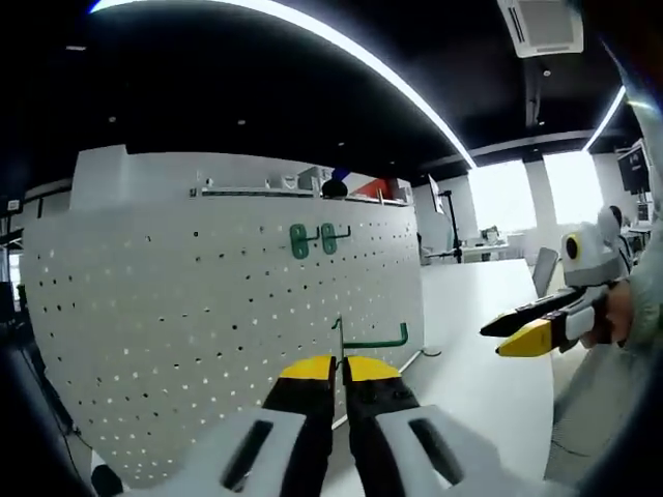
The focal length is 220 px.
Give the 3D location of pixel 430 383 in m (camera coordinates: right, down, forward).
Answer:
(0.194, 0.268, 0.364)

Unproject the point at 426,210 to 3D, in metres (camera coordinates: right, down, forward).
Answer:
(2.206, -1.041, 4.996)

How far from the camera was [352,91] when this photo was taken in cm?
206.4

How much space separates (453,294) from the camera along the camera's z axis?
958mm

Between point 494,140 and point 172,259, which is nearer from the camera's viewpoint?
point 172,259

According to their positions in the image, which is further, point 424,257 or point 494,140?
point 494,140

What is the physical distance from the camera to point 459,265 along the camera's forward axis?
1.750m

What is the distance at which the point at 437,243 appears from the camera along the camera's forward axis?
4760mm

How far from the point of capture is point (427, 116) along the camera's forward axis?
2.268 metres

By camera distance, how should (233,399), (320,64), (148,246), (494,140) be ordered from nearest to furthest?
(148,246) < (233,399) < (320,64) < (494,140)

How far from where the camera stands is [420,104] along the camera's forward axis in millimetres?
1994

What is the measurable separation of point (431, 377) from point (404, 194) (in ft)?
15.614

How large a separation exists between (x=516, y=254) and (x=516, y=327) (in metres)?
3.813

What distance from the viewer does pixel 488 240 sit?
319.2cm

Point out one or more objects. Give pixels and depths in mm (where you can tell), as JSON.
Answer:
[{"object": "green wire hook", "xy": [370, 344]}, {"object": "white table", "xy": [487, 378], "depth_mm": 311}]

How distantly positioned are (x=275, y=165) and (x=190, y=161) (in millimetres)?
1283

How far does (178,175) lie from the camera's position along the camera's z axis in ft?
6.715

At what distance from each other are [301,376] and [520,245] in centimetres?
400.1
